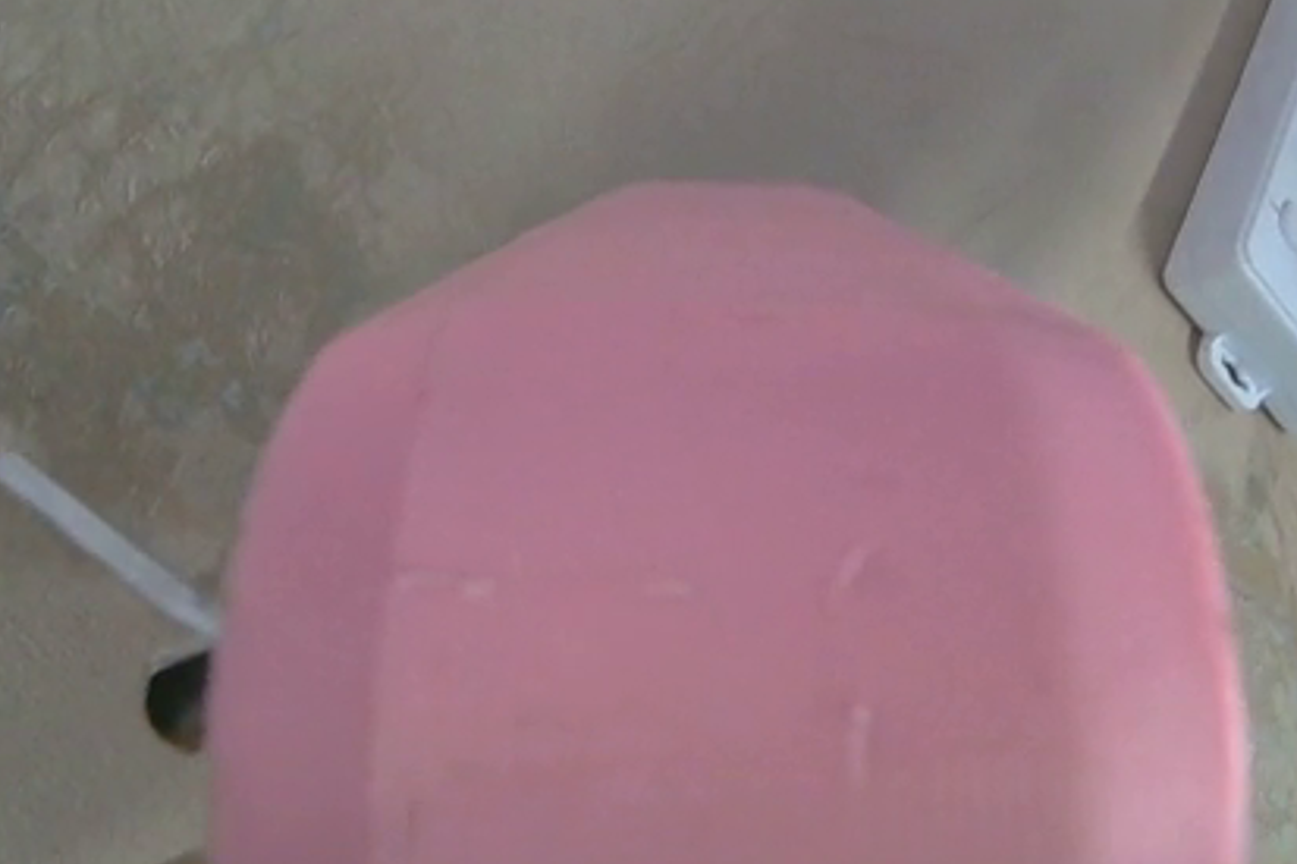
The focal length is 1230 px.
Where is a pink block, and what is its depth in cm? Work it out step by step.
Position in the image: (727, 655)
Opposite edges: (227, 622), (1226, 622)
Span in pixels = 1226 - 227 = 999 px
True span ~ 5.1 cm
Distance from the camera = focal length * true span / span in pixels = 1230 * 5.1 / 999 = 6.3 cm
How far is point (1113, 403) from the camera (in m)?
0.07
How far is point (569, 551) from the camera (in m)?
0.06
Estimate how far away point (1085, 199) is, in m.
0.37
